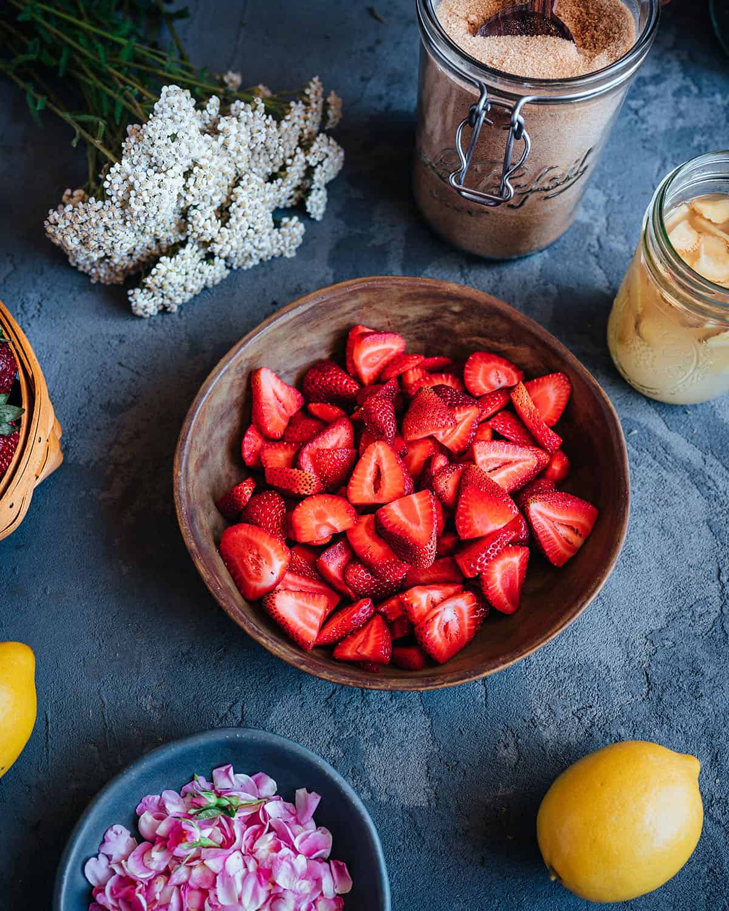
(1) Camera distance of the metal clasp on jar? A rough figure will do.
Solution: 580 millimeters
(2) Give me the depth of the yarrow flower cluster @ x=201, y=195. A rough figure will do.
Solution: 632 millimeters
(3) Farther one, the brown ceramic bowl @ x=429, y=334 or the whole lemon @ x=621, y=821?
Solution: The brown ceramic bowl
